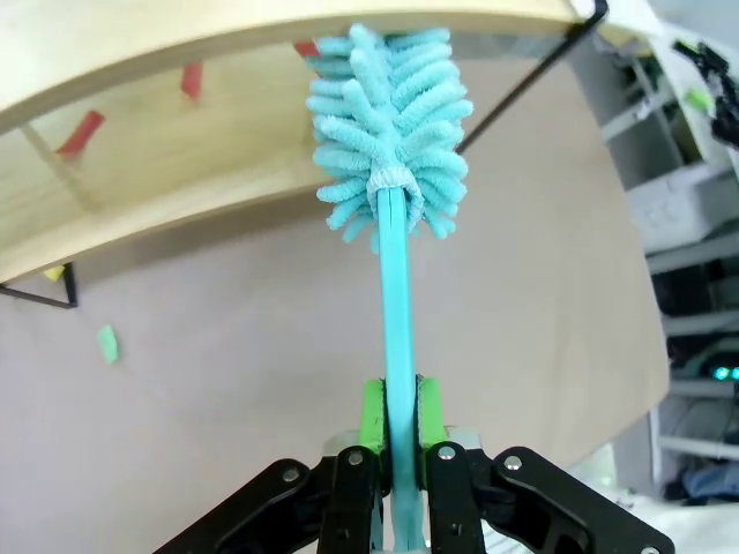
point column 395, row 309 depth (from camera): 13.2 centimetres.
range point column 336, row 341 to point column 501, row 185: 30.1 centimetres.
camera depth of point column 379, row 199: 13.9 centimetres.
Euclidean point column 542, row 148–point column 379, row 199: 52.5 centimetres.
